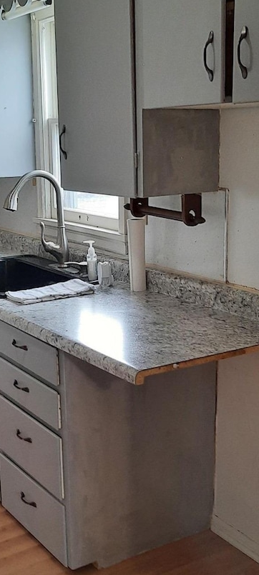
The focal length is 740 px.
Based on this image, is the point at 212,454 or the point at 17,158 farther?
the point at 17,158

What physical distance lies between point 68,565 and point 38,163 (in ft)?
6.89

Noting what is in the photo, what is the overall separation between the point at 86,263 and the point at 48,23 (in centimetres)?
122

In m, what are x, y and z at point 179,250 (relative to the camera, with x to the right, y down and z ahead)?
(0.19, -0.14, 2.76)

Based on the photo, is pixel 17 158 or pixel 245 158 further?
pixel 17 158

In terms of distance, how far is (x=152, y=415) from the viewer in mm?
2584

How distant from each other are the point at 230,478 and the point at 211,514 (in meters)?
0.20

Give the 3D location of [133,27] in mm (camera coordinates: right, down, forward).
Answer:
(12, -834, 2393)

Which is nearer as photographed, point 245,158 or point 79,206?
point 245,158

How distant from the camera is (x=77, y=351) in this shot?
222cm

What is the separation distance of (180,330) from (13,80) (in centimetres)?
191

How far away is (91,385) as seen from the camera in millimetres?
2442

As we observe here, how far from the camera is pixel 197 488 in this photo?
275 centimetres

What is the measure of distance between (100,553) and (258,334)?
98 cm

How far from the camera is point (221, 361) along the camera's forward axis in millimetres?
2682

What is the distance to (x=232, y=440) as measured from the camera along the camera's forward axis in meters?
2.68

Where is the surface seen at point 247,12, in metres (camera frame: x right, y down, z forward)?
(0.30, -0.70, 1.91)

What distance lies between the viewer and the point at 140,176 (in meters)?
2.44

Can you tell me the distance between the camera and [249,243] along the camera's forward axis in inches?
96.3

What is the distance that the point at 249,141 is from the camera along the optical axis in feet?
7.86

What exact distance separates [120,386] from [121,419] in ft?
0.39
